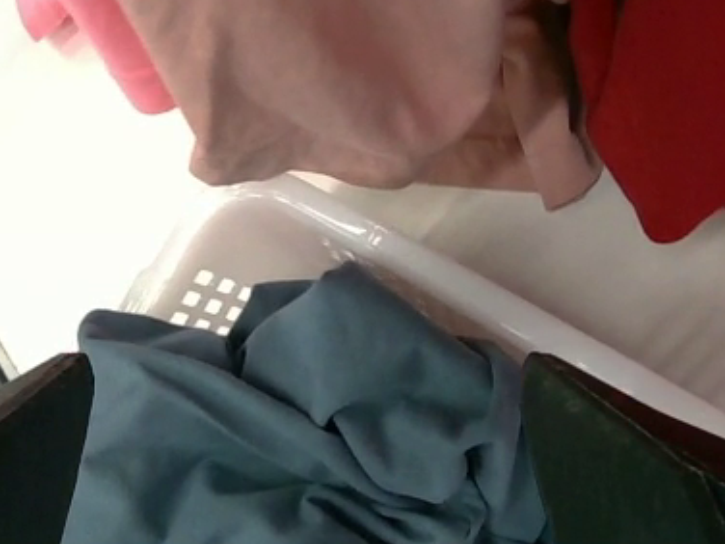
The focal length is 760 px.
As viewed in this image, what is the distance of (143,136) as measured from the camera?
0.444 meters

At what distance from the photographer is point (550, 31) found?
0.338m

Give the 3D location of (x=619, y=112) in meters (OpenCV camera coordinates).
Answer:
(0.086, -0.053, 0.259)

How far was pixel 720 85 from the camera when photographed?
19.1 centimetres

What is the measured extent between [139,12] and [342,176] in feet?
0.378

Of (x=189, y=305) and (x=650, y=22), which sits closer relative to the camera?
(x=650, y=22)

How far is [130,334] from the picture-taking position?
0.279m

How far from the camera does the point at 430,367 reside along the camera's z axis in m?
0.240

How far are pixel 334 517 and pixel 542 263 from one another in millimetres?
160

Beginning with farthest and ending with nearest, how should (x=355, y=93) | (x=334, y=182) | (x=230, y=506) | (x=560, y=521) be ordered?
(x=334, y=182), (x=230, y=506), (x=355, y=93), (x=560, y=521)

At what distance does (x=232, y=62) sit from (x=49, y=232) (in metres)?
0.300

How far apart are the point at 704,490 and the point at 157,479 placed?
0.720 ft

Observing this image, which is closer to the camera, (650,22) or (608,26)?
(650,22)

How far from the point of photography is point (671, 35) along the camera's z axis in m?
0.195

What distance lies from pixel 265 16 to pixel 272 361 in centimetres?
11.7

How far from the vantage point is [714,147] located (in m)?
0.216

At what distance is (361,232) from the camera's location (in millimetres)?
275

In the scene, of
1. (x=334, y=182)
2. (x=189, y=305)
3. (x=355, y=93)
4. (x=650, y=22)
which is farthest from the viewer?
(x=334, y=182)

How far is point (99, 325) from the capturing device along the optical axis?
281 mm

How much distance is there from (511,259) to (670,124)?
0.469ft

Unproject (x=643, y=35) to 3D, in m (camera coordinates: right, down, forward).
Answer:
(0.078, -0.066, 0.214)

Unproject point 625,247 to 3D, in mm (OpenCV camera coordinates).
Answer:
(118, -11, 346)
